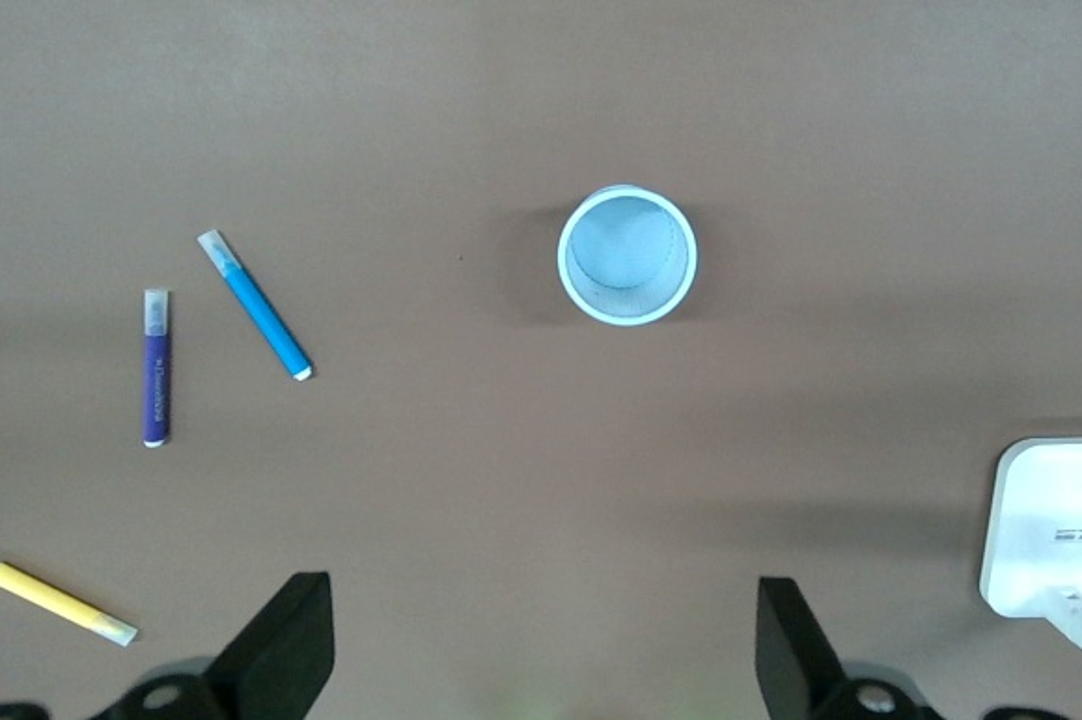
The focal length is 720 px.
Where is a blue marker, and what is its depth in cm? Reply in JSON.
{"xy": [217, 249], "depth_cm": 55.3}
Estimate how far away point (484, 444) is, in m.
0.602
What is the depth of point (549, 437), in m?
0.601
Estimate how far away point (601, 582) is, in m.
0.638
